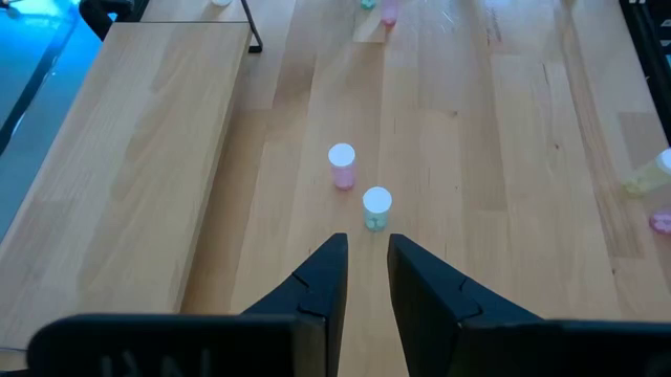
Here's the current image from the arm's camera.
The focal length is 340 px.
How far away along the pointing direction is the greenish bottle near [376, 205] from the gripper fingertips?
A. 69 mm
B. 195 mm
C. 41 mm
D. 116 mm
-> B
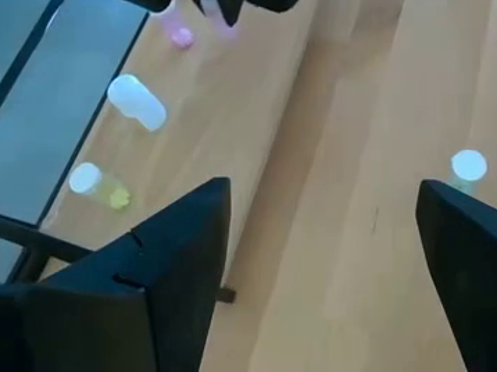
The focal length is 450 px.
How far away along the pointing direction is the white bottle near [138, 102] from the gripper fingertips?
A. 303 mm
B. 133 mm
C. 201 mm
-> A
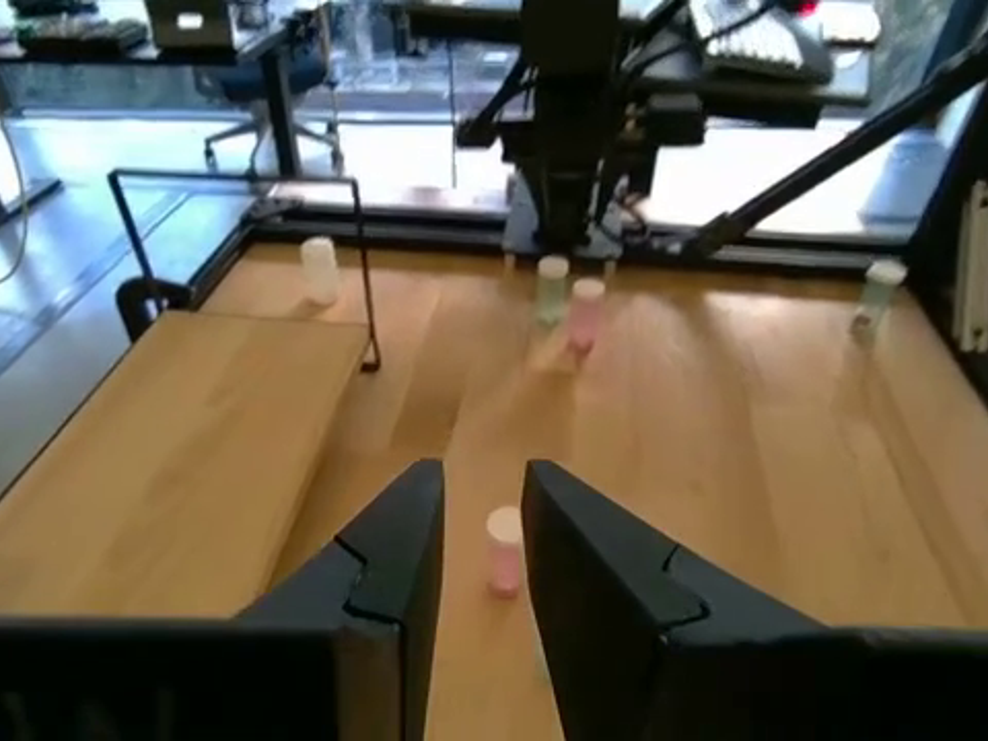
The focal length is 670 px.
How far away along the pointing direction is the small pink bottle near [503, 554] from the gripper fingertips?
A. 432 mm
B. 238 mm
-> B
